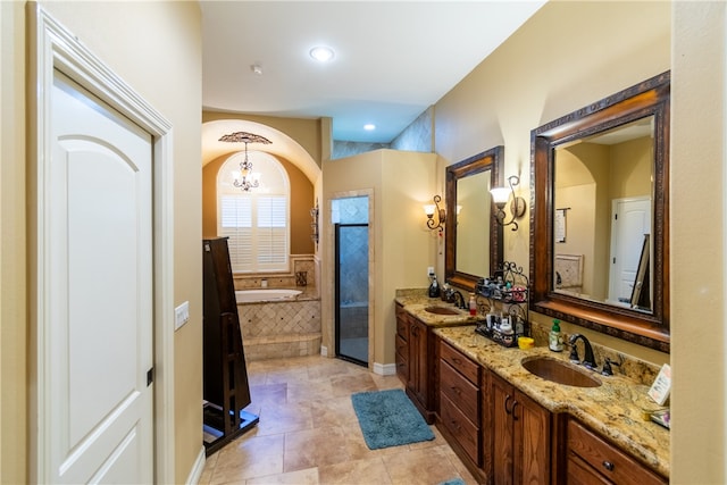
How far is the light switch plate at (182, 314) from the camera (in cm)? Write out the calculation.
Edges: (188, 301), (174, 330)
Real size: about 18.7 cm
Size in pixels = sqrt((188 - 174)^2 + (330 - 301)^2) = 32 px
Focal length: about 300 px
Depth = focal length * real size / size in pixels = 300 * 18.7 / 32 = 175.3 cm
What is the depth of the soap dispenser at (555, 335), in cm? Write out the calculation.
Edges: (555, 318), (556, 352)
Real size: about 21.5 cm
Size in pixels = sqrt((556 - 555)^2 + (352 - 318)^2) = 34 px
Depth = focal length * real size / size in pixels = 300 * 21.5 / 34 = 189.7 cm
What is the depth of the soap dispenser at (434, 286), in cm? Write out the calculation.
Edges: (433, 275), (433, 297)
Real size: about 26.1 cm
Size in pixels = 297 - 275 = 22 px
Depth = focal length * real size / size in pixels = 300 * 26.1 / 22 = 355.9 cm
